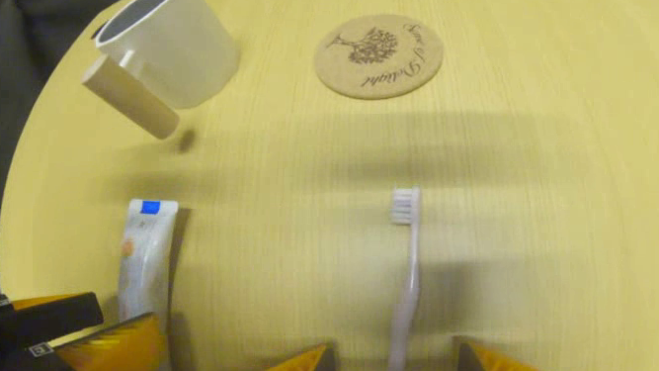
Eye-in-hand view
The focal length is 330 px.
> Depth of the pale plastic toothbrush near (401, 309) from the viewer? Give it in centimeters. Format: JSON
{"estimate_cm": 14.8}
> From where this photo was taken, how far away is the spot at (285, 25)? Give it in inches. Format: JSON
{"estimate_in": 9.9}
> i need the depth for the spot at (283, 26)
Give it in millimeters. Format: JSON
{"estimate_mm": 250}
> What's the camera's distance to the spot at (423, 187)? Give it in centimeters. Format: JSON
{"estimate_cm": 17.3}
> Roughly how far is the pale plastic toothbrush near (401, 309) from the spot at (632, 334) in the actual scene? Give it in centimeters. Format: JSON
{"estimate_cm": 15.5}
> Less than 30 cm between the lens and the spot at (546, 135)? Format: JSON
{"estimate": true}
